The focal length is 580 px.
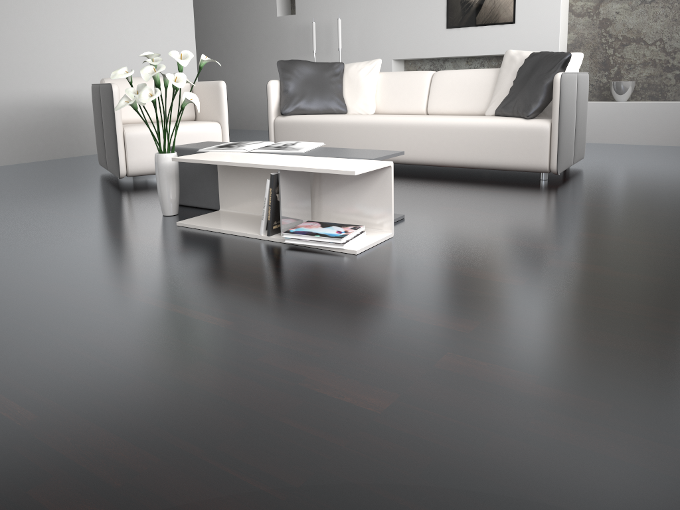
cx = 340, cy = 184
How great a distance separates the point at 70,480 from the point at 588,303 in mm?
1354

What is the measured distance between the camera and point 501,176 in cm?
384

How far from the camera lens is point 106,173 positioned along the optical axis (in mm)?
4356

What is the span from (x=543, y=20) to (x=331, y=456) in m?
5.50

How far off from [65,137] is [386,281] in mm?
4463

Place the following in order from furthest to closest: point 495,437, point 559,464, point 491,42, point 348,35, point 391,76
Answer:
point 348,35 → point 491,42 → point 391,76 → point 495,437 → point 559,464

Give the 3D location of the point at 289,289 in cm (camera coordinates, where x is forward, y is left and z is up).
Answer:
(182, 16, -33)

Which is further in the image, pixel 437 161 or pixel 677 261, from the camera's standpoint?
pixel 437 161

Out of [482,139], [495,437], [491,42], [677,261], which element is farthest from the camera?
[491,42]

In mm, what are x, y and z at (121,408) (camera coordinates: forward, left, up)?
(1175, 438, -449)

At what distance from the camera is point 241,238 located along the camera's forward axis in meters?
2.45

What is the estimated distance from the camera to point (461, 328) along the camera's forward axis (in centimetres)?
151

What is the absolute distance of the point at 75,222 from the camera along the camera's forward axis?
111 inches

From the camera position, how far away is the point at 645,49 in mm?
5479

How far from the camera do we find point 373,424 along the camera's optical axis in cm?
110

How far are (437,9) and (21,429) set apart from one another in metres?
5.94

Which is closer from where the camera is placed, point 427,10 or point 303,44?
point 427,10

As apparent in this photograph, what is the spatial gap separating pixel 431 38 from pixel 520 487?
5.90m

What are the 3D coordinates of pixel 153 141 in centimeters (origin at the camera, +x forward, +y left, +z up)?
(382, 122, 29)

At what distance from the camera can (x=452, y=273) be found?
1945 mm

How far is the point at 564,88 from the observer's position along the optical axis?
3.48 metres

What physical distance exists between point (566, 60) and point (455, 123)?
766 mm

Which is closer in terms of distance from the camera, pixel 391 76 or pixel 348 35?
pixel 391 76
